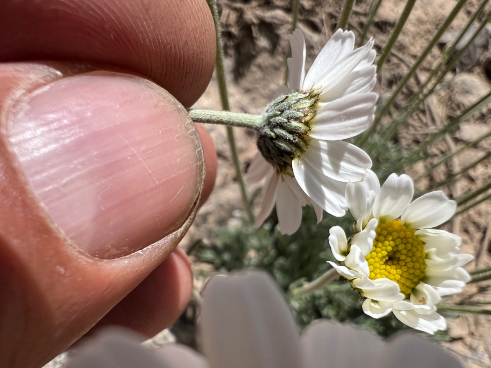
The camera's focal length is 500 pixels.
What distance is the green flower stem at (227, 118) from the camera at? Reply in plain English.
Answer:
Along the camera's viewing axis, the green flower stem at (227, 118) is 4.4 cm out.
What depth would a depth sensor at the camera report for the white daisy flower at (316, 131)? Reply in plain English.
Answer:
Relative to the camera, the white daisy flower at (316, 131) sits at a depth of 4.4 cm.
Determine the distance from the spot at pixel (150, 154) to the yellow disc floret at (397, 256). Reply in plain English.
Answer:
Measured in 3D, the distance from the spot at pixel (150, 154) to the yellow disc floret at (397, 256) is 2.5 cm.
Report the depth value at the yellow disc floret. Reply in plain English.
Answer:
The range from the camera to the yellow disc floret is 4.7 cm.
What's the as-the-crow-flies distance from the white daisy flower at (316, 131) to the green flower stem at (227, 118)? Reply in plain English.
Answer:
The real-world distance between the white daisy flower at (316, 131) and the green flower stem at (227, 118) is approximately 0.8 cm.
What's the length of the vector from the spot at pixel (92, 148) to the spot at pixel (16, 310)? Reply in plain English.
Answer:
The segment joining the spot at pixel (92, 148) and the spot at pixel (16, 310) has a length of 1.3 cm.
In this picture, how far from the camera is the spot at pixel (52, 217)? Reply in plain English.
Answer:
The distance between the camera and the spot at pixel (52, 217) comes out to 3.7 cm.
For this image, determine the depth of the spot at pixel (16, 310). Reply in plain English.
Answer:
In camera coordinates, the spot at pixel (16, 310) has a depth of 3.6 cm.
